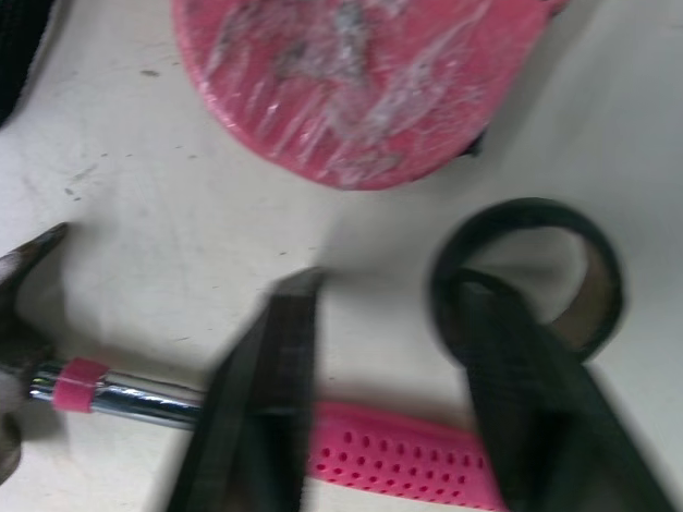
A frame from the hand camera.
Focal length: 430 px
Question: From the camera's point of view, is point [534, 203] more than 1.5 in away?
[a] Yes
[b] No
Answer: a

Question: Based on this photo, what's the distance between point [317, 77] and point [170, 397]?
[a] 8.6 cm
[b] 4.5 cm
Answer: a

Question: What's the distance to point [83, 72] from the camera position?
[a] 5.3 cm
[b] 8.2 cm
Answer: b

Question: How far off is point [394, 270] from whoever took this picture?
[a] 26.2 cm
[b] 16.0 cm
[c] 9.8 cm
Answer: c

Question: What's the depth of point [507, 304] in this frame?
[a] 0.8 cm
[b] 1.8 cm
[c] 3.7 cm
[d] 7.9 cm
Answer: d

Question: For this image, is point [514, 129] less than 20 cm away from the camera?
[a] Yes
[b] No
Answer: a

